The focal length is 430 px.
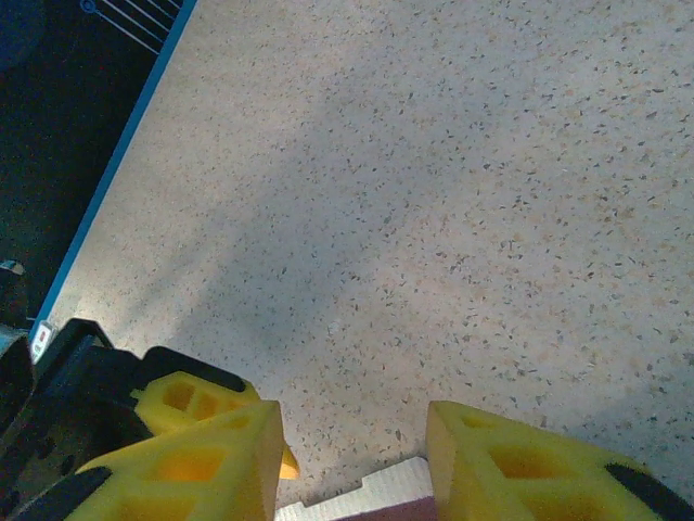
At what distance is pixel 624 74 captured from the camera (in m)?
0.191

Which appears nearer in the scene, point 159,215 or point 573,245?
point 573,245

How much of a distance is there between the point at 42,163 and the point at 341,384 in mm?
566

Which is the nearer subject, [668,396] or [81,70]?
[668,396]

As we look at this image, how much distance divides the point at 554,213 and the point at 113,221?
0.500m

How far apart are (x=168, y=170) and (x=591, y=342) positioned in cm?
43.3

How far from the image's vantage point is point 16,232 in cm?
57.5

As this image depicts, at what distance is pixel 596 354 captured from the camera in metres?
0.167

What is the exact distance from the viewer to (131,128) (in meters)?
0.589

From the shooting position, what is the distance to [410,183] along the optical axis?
9.80 inches

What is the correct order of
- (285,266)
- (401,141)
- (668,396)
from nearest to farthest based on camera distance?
(668,396), (401,141), (285,266)

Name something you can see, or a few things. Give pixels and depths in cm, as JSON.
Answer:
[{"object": "paper box", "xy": [369, 503], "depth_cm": 20.6}]

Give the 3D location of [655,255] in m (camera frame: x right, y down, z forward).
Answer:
(0.120, -0.004, 0.164)

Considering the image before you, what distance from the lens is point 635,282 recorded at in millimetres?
166

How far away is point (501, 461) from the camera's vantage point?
0.070m

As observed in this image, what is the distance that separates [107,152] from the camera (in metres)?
0.618

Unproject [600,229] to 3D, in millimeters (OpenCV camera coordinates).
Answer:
(107, -15, 179)

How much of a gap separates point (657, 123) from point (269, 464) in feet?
0.656
